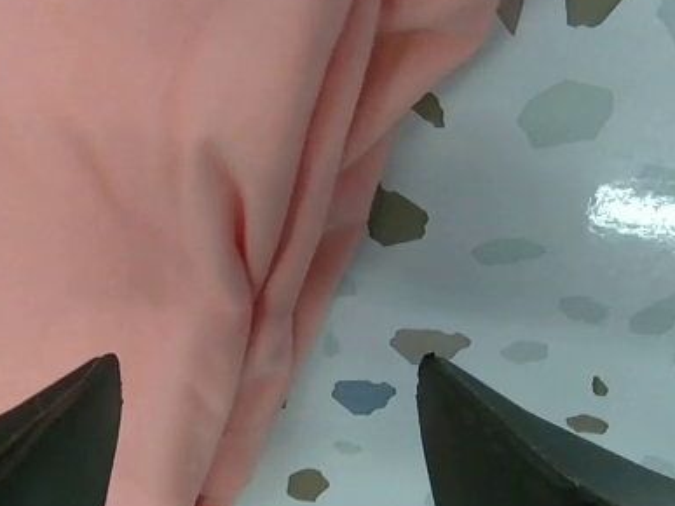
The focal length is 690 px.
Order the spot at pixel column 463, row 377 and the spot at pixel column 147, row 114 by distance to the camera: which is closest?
the spot at pixel column 463, row 377
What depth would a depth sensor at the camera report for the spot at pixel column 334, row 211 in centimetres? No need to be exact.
17 cm
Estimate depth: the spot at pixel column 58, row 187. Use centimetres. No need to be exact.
17 cm
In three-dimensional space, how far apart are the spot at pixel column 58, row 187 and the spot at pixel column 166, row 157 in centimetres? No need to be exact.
4 cm
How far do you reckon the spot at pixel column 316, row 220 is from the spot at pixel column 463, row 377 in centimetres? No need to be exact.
5 cm
